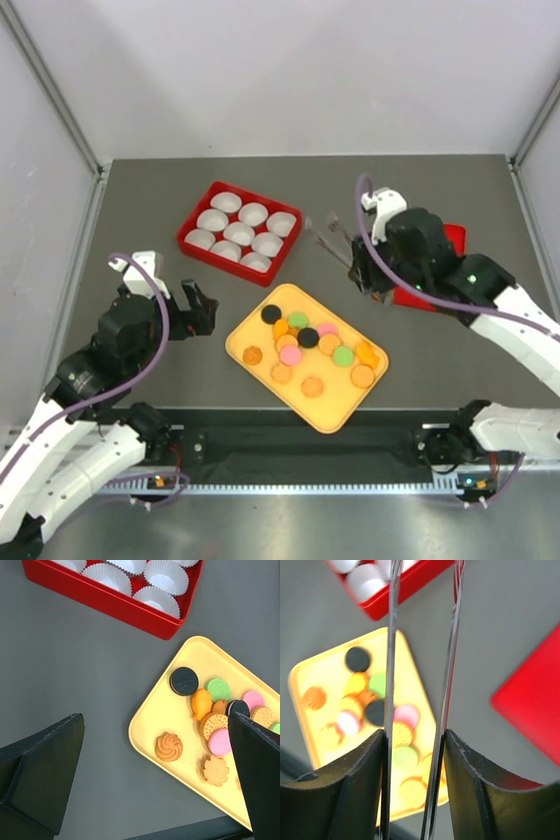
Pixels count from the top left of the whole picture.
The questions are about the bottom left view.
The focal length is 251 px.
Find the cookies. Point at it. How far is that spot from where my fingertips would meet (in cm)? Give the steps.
Where the fingertips would meet: at (155, 718), depth ≈ 14.9 cm
Cookies: at (221, 718), depth ≈ 37.9 cm
Ahead = object depth − fingertip depth = 37.9 − 14.9 = 23.0 cm
Right of the fingertips ≈ 10.1 cm
Down from the fingertips ≈ 2.9 cm
Total distance = √(ahead² + right² + down²) = √(23.0² + 10.1² + 2.9²) = 25.3 cm
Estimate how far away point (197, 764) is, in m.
0.375
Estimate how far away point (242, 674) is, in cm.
43.9
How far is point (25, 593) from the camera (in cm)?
36.7
